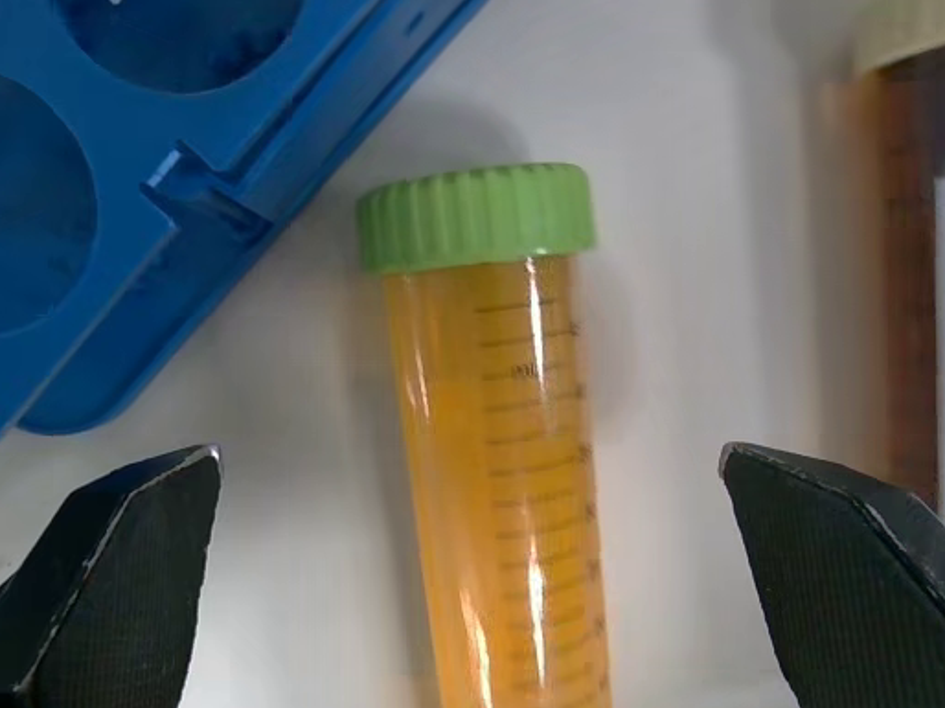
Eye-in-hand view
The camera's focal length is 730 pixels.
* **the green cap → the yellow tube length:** 2 in.
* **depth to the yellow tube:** 4 in.
